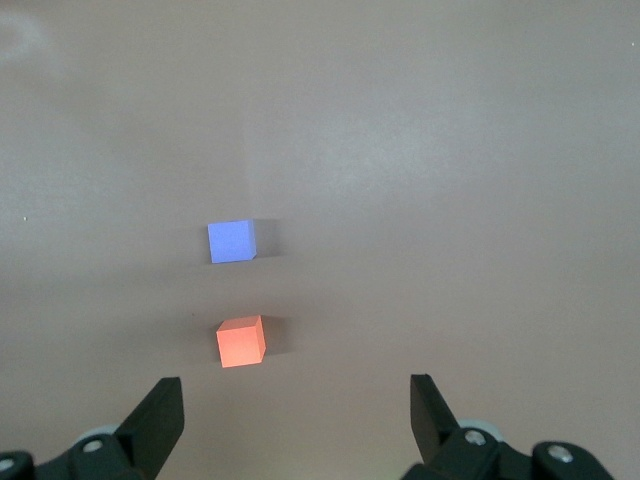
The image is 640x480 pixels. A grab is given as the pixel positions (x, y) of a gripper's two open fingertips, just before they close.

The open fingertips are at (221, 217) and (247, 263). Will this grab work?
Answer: Yes

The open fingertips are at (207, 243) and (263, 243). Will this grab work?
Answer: Yes

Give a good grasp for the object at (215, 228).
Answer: [[208, 241], [260, 237]]

